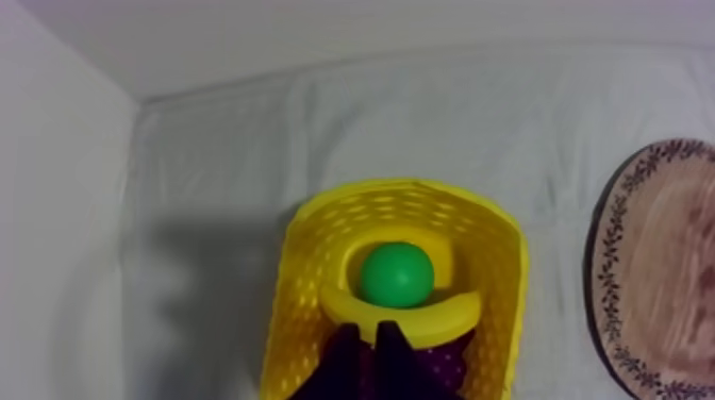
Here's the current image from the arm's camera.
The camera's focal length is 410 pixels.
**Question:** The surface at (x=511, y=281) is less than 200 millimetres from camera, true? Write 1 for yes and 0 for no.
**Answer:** 0

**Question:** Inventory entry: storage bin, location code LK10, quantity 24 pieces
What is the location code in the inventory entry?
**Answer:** LK10

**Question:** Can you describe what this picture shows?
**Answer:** A yellow plastic basket holding a green ball, a yellow banana-shaped item and something dark purple sits on a pale surface, with part of a round board with a patterned rim to the right and dark gripper tips at the bottom.

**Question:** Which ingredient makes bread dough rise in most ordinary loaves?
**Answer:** Yeast

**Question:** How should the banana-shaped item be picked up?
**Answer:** Grip it gently around the middle of its curve and lift it straight up so it clears the sides of the basket.

